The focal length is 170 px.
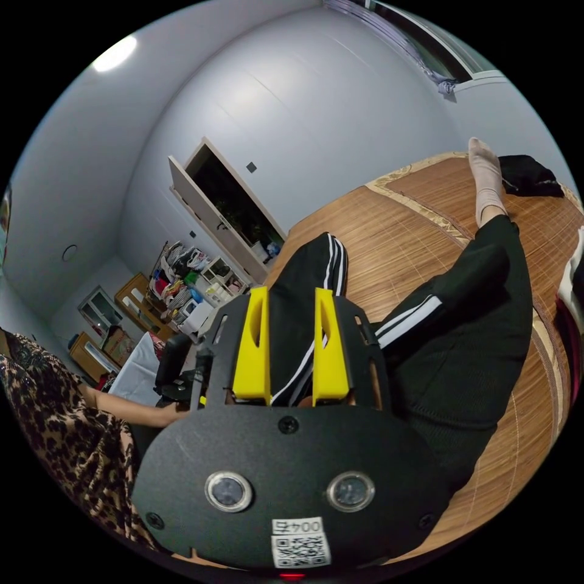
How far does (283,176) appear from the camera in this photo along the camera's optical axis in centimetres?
208.8

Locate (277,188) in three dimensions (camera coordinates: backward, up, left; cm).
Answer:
(-223.3, 162.2, 24.1)

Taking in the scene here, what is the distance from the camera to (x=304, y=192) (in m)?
2.185

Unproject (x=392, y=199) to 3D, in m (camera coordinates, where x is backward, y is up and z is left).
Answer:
(-0.786, 0.559, -0.573)

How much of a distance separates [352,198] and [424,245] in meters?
1.108

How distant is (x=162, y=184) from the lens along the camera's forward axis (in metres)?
2.432

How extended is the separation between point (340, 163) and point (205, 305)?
3375 millimetres

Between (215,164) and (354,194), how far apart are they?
2.548 m

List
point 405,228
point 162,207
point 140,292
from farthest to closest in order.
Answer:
point 140,292 → point 162,207 → point 405,228

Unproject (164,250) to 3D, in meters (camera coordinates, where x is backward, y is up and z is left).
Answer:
(-3.497, 1.170, 3.267)

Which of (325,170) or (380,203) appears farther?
(325,170)

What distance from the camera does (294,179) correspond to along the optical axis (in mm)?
2088

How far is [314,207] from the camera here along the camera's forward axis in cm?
230.0

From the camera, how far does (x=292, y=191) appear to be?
7.256 feet

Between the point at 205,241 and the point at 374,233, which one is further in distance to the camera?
the point at 205,241

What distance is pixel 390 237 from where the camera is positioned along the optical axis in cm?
56.3

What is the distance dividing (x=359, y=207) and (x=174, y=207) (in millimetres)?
3637

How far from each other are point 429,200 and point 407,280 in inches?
21.10

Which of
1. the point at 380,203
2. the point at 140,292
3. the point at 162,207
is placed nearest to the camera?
the point at 380,203

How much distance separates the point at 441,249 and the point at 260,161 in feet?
8.518

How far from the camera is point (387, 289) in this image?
0.417m

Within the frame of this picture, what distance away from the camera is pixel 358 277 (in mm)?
534

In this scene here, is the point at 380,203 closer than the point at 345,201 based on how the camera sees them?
Yes
